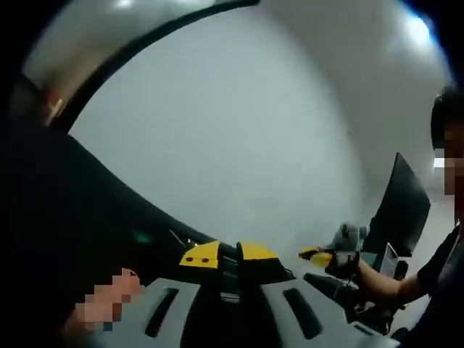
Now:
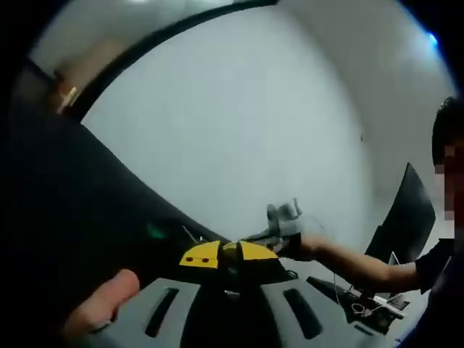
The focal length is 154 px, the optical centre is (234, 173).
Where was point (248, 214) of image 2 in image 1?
[236, 216]
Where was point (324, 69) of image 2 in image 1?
[308, 69]
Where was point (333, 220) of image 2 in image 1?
[324, 217]
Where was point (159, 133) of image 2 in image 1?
[145, 139]
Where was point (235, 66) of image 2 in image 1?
[217, 70]
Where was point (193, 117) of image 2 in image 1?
[177, 123]
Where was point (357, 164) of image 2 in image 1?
[345, 160]
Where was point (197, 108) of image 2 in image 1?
[181, 113]
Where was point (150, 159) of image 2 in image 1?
[137, 166]
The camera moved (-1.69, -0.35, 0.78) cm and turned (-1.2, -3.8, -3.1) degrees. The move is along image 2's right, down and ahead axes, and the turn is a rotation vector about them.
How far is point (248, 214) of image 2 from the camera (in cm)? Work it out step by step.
Match in image 1: (236, 216)
Lens distortion: small
Without the rotation = (236, 216) rotated by (1.2, 3.8, 3.1) degrees = (244, 213)
Parallax in x = 244 - 248 = -4 px, too small to triangulate
Depth: about 70.3 cm
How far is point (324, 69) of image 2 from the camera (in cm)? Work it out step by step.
Match in image 1: (308, 69)
Lens distortion: too large to triangulate
Depth: about 88.8 cm
